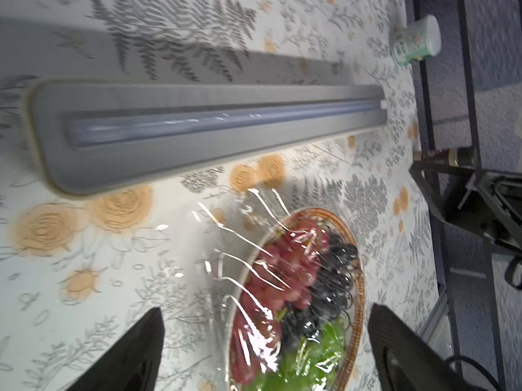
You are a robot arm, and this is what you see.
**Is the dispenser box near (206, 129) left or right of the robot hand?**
left

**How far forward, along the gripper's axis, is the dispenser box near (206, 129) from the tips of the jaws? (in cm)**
8.8

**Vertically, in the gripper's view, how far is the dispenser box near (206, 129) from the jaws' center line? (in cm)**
up: 4.3

